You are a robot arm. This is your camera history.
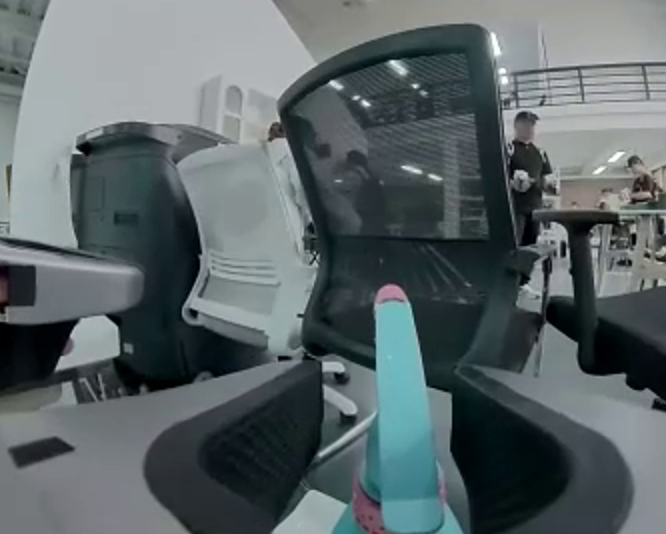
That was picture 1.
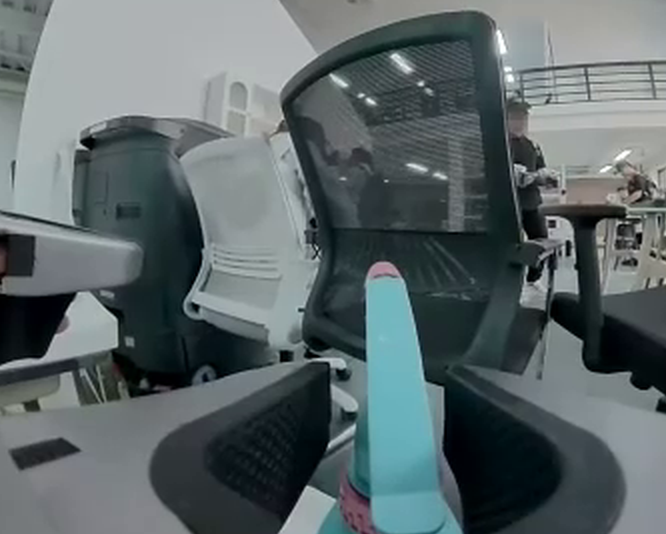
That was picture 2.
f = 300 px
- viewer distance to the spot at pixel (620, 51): 265.8 centimetres
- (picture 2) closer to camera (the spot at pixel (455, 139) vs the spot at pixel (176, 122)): the spot at pixel (455, 139)
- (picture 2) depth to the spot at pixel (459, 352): 46.2 centimetres
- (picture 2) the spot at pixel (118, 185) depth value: 96.9 centimetres
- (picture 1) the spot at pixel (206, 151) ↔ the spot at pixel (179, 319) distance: 59.0 centimetres
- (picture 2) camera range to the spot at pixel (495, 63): 29.5 centimetres
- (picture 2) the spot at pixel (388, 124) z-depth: 45.4 centimetres
